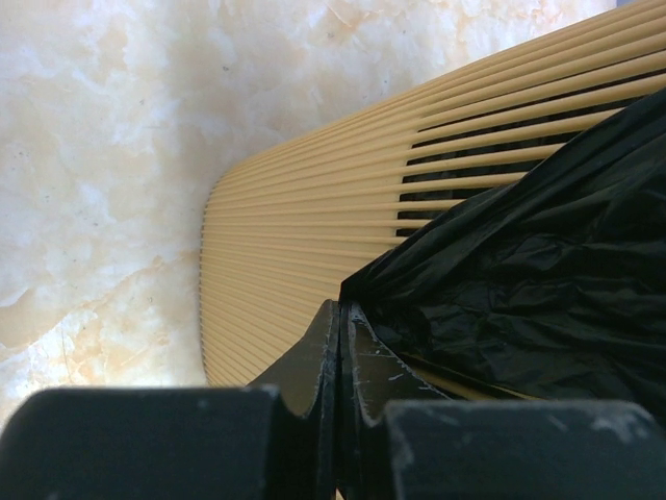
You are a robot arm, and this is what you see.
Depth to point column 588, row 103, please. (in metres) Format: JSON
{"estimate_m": 0.13}
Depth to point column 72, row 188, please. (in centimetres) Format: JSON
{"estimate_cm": 26}
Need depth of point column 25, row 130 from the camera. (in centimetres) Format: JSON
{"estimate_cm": 25}
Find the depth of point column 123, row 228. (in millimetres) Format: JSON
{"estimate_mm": 279}
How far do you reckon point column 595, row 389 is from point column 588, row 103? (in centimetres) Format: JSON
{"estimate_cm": 8}
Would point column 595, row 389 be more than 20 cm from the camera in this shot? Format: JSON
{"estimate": false}
